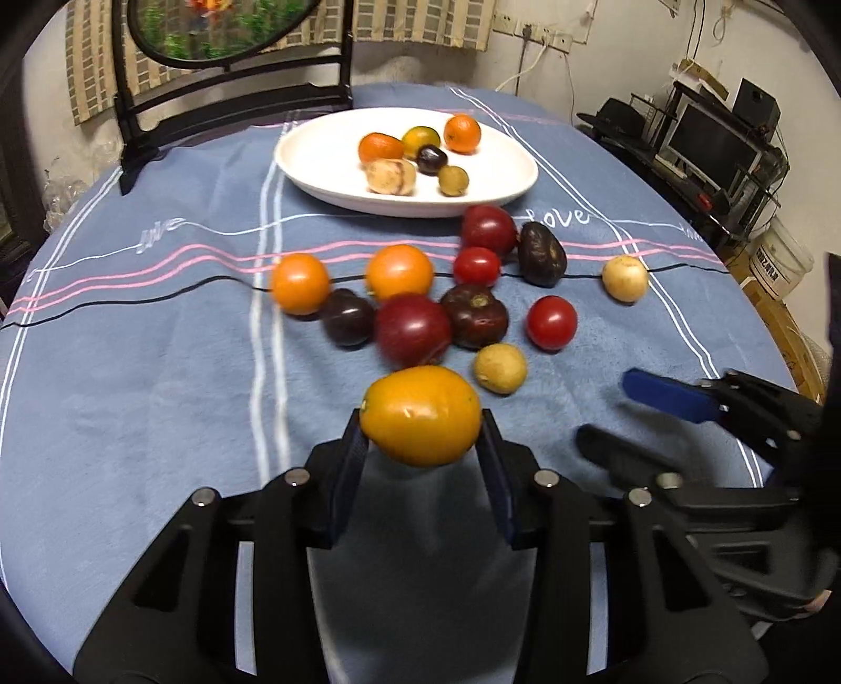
**Question:** If paper is unrolled rightward across the image from beyond both, which of the red tomato seen at (552, 322) or the yellow-orange fruit seen at (420, 415) vanishes under it second?
**Answer:** the red tomato

**Question:** Using column numbers that increase to the right, is the column of the dark red plum the smaller number compared with the red tomato seen at (552, 322)?
**Answer:** yes

